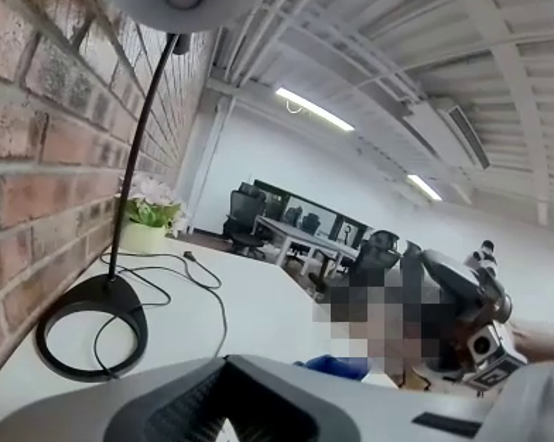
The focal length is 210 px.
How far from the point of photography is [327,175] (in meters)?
4.358

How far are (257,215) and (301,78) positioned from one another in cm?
208.9

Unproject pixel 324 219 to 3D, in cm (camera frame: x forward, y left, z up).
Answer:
(443.4, -95.7, 3.4)

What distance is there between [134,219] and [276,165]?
369.2cm

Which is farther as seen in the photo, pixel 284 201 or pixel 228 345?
pixel 284 201

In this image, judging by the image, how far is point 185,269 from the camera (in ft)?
1.618

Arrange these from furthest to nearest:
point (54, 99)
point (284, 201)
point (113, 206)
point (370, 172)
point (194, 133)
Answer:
point (370, 172), point (284, 201), point (194, 133), point (113, 206), point (54, 99)

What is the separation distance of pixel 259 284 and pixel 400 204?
5.485 m

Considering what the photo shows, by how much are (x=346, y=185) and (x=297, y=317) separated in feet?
14.410

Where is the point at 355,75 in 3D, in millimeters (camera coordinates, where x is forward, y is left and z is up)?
(2314, -972, 1692)

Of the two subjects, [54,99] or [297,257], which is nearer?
[54,99]

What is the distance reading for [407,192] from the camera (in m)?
4.790

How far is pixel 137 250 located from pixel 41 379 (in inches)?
15.76

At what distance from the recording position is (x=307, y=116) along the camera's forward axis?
3.599 meters

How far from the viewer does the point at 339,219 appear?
14.887 feet

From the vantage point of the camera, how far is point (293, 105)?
135.25 inches

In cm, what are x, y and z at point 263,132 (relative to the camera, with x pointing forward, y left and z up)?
(380.6, 20.0, 161.1)

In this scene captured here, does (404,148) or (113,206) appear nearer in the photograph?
(113,206)

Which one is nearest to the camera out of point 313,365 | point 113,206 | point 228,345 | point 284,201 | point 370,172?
point 313,365

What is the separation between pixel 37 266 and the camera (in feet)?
0.482

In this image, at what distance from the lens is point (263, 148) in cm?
385.7

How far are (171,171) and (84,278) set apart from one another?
1759 mm

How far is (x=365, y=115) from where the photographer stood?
3.165 metres
